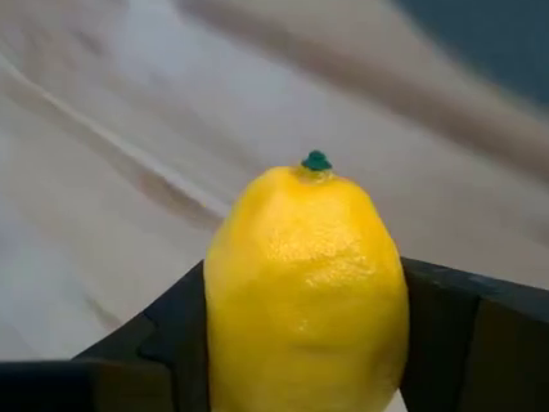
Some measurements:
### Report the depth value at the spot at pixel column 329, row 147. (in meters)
Around 0.205 m.

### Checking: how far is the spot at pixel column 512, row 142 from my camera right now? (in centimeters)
Around 17.4 cm.

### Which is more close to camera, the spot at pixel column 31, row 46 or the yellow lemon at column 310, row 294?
The yellow lemon at column 310, row 294.

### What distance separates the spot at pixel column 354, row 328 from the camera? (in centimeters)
Around 7.6 cm.

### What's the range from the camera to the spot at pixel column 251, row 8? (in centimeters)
Around 21.6 cm.

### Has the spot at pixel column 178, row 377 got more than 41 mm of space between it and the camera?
Yes.

